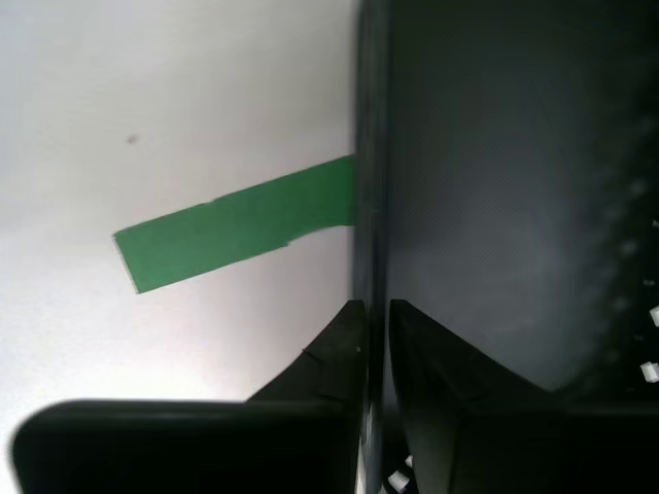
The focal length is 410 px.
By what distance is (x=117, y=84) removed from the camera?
0.450 feet

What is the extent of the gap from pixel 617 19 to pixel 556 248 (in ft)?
0.276

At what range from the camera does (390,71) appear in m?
0.137

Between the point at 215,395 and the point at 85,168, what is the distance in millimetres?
99

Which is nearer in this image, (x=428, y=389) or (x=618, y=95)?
(x=428, y=389)

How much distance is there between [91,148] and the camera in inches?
5.55

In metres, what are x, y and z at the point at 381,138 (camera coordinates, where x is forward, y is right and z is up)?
(0.140, 0.015, 0.039)

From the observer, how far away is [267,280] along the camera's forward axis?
155mm

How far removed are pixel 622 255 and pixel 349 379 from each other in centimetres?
15.1

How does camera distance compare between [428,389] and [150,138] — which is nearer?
[428,389]

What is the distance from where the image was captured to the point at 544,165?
5.89 inches

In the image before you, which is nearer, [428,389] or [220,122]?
[428,389]

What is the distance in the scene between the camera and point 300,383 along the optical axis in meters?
0.061

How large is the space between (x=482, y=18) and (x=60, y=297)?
18.3 centimetres

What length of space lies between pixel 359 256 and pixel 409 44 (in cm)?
7.6

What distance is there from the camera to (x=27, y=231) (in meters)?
0.146

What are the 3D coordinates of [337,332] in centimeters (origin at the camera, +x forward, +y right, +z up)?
(8.1, 0.0, -1.6)

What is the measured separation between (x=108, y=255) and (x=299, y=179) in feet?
0.250

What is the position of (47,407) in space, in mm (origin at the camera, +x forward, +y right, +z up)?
(159, -115, -62)

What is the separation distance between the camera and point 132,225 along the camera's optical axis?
0.147 meters

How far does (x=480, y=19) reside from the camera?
0.136m
